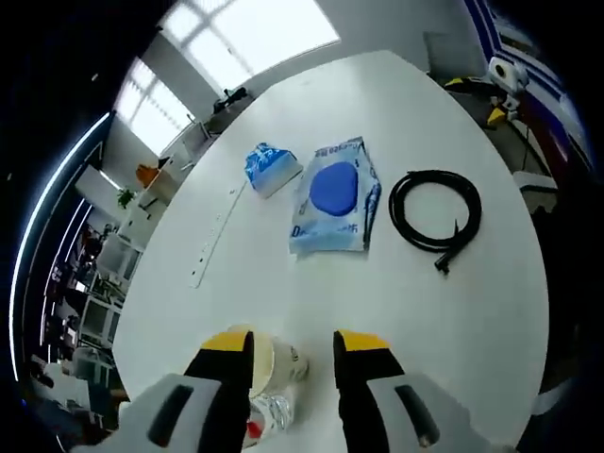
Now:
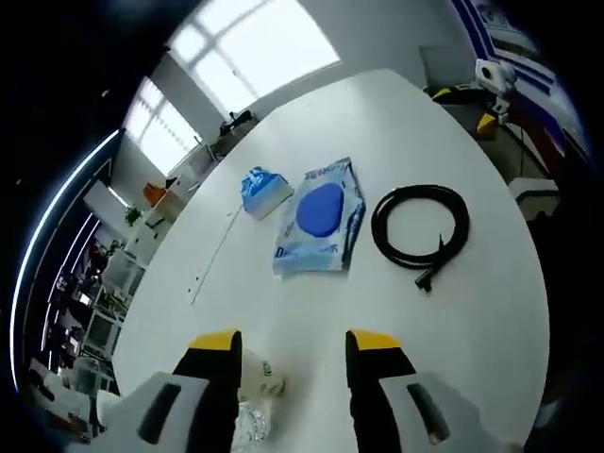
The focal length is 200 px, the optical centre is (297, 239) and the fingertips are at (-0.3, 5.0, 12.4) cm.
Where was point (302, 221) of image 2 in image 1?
[316, 199]
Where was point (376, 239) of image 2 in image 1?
[394, 220]
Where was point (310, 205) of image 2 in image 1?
[322, 183]
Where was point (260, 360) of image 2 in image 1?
[287, 346]
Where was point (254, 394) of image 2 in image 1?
[283, 380]
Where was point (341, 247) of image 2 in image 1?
[361, 227]
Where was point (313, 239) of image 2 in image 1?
[329, 218]
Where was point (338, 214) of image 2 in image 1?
[354, 194]
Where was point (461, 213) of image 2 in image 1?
[475, 201]
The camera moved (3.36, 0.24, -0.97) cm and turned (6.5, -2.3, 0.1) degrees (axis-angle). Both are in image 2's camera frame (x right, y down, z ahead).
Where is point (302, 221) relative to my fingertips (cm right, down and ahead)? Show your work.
Match in image 1: (316, 199)
Lens distortion: small
With the camera's turn undone = (316, 199) rotated by (-6.5, 2.3, -0.1) degrees = (324, 222)
Disparity in x = 324 - 302 = 22 px
Pixels from centre = 324 - 297 = 27 px
Depth = (focal length * move right - pixels from centre * move ahead) / disparity = (200 * 3.36 - 27 * (-0.97)) / 22 = (672 - (-26.19)) / 22 = 698.19 / 22 = 31.7 cm
Right of the camera = (x - centre x) * depth / focal length = (302 - 297) * 31.7 / 200 = 0.8 cm
Down from the camera = (y - centre y) * depth / focal length = (221 - 239) * 31.7 / 200 = -2.9 cm
From the fingertips = (right, down, depth) - fingertips = (0.8, -2.9, 31.7) - (-0.3, 5.0, 12.4) = (1.1, -7.9, 19.3) cm
Between the fingers? no
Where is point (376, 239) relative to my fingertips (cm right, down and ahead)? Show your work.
Match in image 1: (394, 220)
Lens distortion: too large to triangulate
Estimated depth: about 23.3 cm
Right of the camera: about 9.7 cm
Down from the camera: about 0.0 cm
From the fingertips = (right, down, depth) - fingertips = (9.7, 0.0, 23.3) - (-0.3, 5.0, 12.4) = (10.0, -5.0, 10.9) cm
Between the fingers? no
